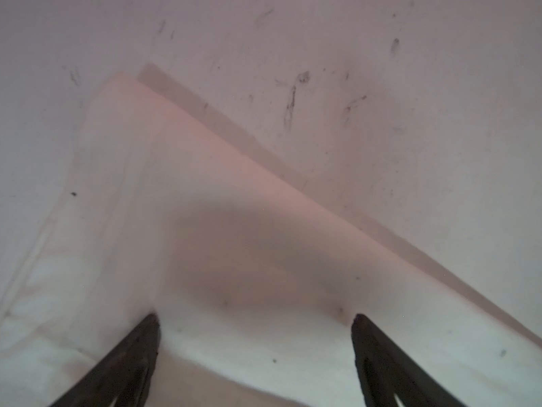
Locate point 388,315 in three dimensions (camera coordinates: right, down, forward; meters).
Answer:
(0.055, 0.050, 0.113)

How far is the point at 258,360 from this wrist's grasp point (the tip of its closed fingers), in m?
0.020

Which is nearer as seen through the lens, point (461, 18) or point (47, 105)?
point (47, 105)

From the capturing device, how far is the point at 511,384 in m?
0.124

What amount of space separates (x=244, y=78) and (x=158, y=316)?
10.1 centimetres

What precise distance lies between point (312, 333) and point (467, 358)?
79 millimetres

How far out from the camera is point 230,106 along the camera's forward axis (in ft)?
0.303

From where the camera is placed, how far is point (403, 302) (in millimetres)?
113

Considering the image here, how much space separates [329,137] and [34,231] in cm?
12.6

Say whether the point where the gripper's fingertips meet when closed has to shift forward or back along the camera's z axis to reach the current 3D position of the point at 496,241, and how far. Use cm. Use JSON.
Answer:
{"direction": "forward", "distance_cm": 2.2}

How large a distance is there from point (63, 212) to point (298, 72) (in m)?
0.109

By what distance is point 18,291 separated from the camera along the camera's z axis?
8.5 cm

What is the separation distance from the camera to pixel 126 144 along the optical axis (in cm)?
8.7

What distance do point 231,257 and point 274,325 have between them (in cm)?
3.6

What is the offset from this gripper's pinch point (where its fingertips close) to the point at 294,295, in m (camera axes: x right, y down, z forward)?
(0.018, -0.010, 0.011)

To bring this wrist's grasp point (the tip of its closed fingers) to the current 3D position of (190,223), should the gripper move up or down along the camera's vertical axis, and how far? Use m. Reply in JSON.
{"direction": "up", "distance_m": 0.042}

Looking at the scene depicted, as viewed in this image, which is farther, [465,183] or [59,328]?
[465,183]

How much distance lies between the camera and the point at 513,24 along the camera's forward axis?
0.109 m

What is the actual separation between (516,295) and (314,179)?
0.379ft

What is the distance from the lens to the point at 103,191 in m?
0.087

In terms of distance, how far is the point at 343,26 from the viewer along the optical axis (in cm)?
9.7

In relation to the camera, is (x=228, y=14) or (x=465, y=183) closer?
(x=228, y=14)

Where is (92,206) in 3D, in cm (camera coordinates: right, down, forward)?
(-7.2, 0.1, 8.6)

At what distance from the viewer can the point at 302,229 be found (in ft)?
0.336

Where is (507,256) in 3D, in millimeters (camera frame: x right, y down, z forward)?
(113, 24, 118)
